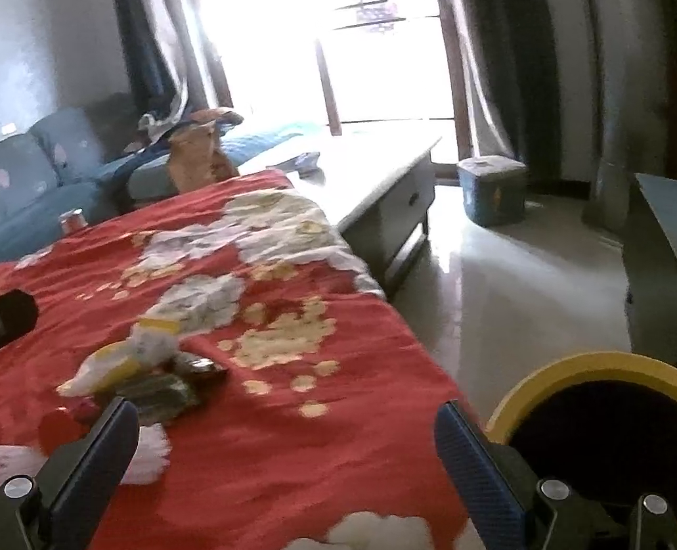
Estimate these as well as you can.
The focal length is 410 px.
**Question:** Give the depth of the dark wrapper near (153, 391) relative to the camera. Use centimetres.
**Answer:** Estimated at 26.4 centimetres.

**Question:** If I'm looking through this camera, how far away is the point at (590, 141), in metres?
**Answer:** Roughly 1.584 metres from the viewpoint.

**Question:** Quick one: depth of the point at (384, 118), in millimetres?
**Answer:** It's roughly 2335 millimetres from the lens.

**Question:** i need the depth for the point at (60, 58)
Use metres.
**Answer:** Close to 2.294 metres.

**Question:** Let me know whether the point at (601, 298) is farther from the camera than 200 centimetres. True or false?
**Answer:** false

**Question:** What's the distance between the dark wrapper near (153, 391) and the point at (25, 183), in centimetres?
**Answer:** 260.5 centimetres

